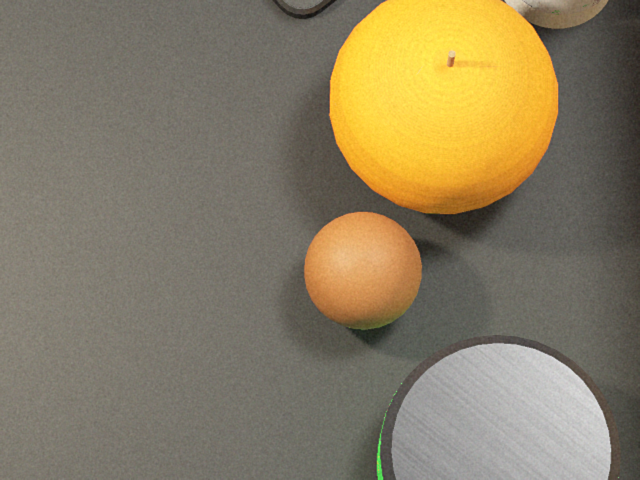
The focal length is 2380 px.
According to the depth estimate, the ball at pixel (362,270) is 845 millimetres from the camera.
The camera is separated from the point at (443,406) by 839 millimetres.
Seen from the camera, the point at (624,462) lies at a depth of 870 millimetres.
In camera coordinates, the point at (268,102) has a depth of 906 millimetres.
